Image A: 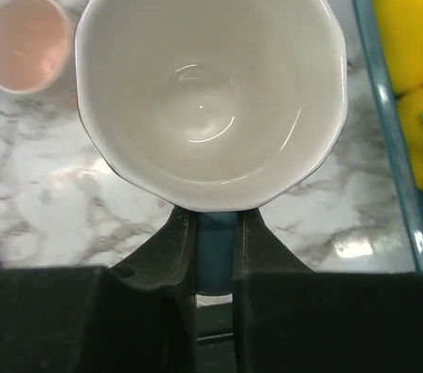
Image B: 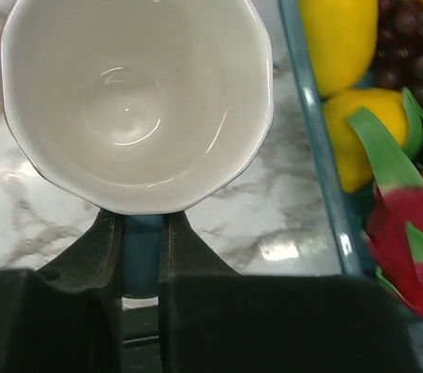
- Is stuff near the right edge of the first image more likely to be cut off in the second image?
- no
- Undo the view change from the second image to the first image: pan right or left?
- right
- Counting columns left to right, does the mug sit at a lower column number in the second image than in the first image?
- yes
